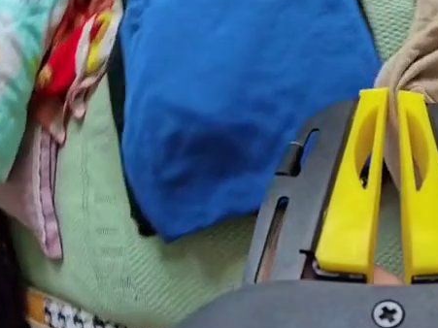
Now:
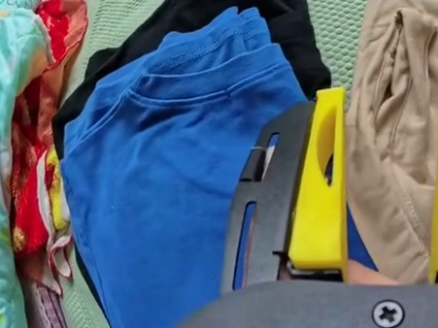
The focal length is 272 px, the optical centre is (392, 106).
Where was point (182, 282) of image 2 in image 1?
[214, 27]
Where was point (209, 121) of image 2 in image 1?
out of view
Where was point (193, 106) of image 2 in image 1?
out of view
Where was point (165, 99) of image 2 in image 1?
out of view
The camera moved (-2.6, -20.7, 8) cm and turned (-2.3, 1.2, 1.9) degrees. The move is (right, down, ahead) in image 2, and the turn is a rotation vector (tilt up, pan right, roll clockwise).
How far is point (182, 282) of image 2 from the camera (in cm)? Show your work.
In image 1: (214, 27)
Lens distortion: too large to triangulate
Estimated depth ≈ 13.5 cm
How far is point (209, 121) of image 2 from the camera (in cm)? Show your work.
In image 1: out of view, so can't triangulate
Estimated depth ≈ 17.3 cm
